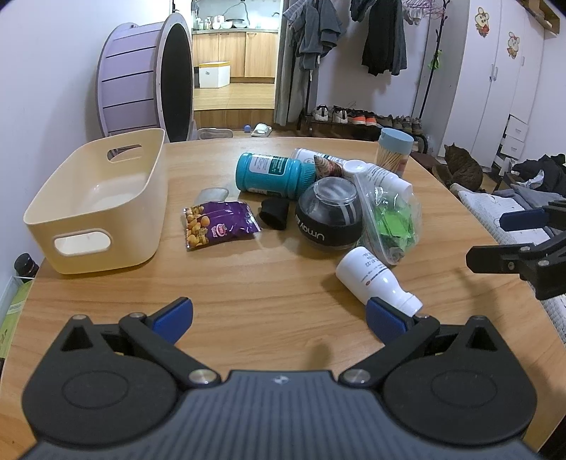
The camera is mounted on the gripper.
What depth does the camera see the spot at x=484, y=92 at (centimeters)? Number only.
138.7
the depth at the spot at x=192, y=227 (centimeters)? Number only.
25.7
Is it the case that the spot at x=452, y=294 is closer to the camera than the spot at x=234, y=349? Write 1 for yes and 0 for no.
0
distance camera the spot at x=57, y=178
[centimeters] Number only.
22.2
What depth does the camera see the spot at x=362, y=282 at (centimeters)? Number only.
19.4
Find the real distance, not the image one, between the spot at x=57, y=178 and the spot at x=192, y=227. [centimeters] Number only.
18.7
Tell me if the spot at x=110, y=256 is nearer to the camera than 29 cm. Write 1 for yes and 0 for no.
1
